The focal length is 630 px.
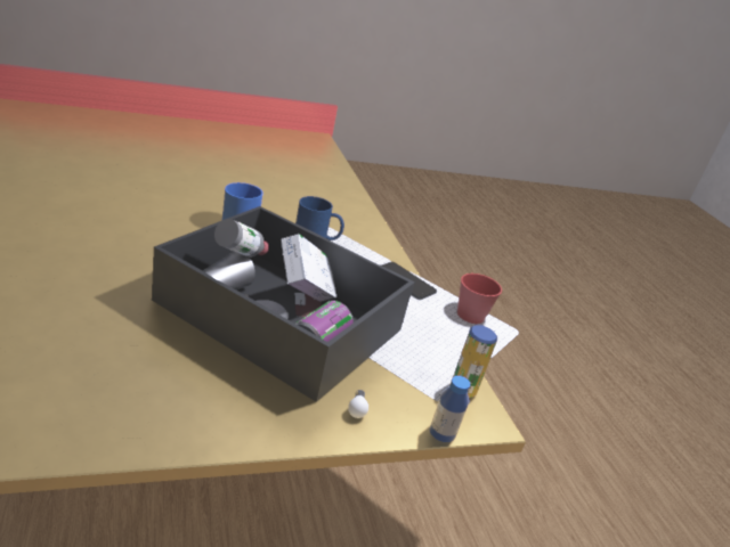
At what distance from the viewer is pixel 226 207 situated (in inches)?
57.95

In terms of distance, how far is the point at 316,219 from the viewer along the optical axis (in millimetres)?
1470

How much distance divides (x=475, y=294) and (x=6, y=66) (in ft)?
5.183

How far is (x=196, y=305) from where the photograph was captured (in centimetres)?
114.9

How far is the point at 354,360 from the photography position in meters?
1.138

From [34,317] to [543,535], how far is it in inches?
57.72

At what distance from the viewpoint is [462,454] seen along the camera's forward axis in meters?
1.063

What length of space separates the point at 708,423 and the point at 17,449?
242.1 cm

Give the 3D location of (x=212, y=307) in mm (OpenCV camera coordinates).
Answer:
(-273, 60, 1126)

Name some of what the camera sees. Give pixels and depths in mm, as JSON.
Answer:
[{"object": "cup", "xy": [473, 302], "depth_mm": 1346}, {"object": "mug", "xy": [317, 218], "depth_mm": 1469}, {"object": "card", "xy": [305, 304], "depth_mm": 1304}, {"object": "bulb", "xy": [358, 405], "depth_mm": 1039}]

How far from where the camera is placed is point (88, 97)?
200.5 cm

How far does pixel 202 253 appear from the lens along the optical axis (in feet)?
4.185

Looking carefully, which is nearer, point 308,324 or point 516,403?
point 308,324

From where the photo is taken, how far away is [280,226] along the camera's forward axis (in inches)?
53.92

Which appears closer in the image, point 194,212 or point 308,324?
point 308,324

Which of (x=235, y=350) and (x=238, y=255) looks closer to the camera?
(x=235, y=350)

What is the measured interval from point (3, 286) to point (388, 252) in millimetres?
848

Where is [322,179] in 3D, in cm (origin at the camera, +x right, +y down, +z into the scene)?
(-13.0, -28.6, 191.2)
